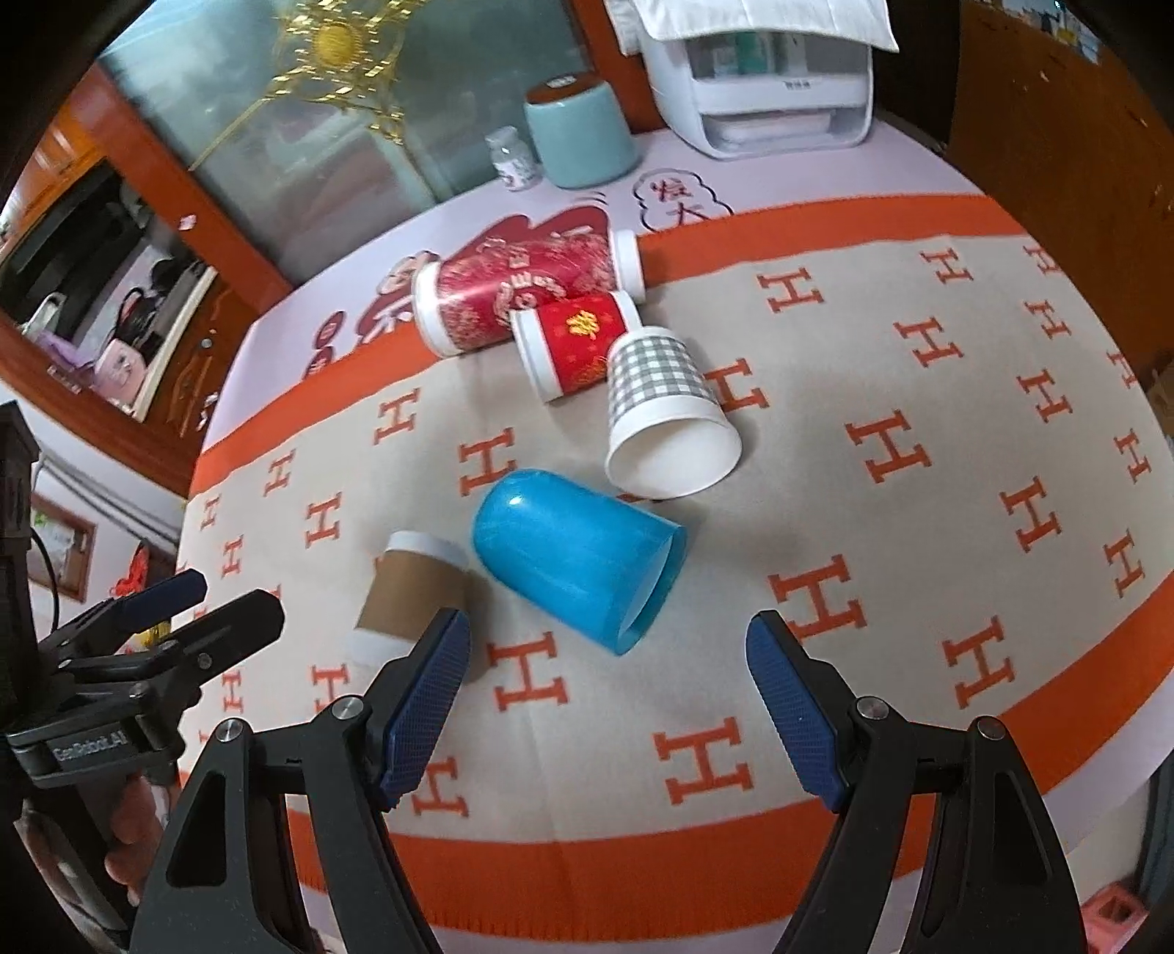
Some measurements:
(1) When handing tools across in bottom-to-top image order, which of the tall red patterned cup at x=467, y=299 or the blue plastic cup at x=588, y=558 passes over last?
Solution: the tall red patterned cup
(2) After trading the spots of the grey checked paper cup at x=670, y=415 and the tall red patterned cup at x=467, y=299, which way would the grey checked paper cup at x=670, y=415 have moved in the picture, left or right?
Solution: left
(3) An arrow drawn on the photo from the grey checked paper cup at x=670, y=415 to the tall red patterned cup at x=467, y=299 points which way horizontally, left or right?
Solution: left
